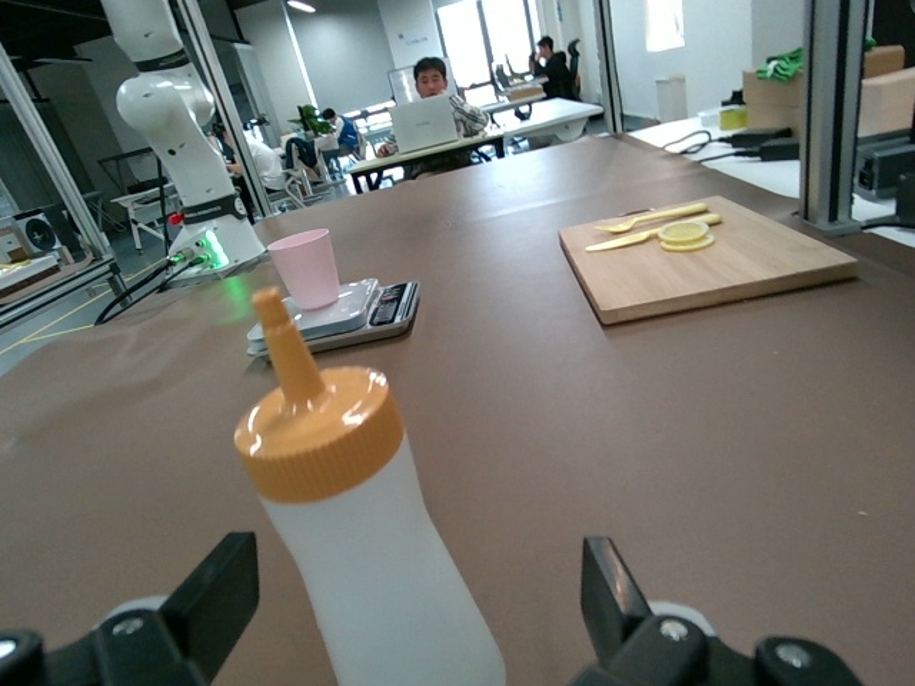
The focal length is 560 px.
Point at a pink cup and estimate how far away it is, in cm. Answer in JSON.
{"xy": [303, 256], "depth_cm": 64.1}
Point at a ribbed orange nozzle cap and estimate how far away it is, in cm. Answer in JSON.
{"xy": [322, 432], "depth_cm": 15.1}
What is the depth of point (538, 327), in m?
0.572
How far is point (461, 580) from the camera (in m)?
0.200
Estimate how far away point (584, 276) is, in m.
0.629
